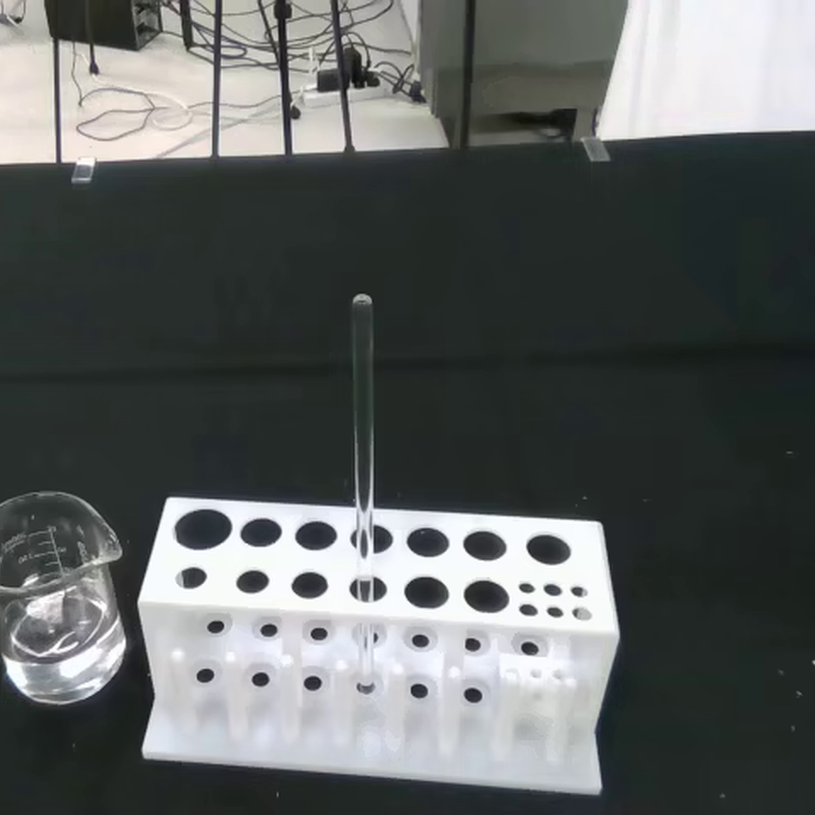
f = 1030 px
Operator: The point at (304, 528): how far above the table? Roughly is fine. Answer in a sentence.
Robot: Relative to the table, the height of the point at (304, 528) is 79 mm.
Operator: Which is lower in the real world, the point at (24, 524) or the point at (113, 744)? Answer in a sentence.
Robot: The one that's lower is the point at (113, 744).
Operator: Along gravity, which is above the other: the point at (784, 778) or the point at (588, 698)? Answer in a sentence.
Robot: The one that's higher is the point at (588, 698).
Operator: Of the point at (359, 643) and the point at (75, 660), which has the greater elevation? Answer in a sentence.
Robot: The one that's higher is the point at (359, 643).
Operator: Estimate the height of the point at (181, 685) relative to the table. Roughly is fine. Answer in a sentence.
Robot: Relative to the table, the height of the point at (181, 685) is 44 mm.
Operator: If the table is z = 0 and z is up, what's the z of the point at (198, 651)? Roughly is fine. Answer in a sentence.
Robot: The point at (198, 651) is 54 mm above the table.
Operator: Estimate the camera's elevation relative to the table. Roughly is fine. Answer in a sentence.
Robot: The lens's height over the table is 488 mm.
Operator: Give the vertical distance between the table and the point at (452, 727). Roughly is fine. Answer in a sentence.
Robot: Measured up from the table, the point at (452, 727) is at 27 mm.
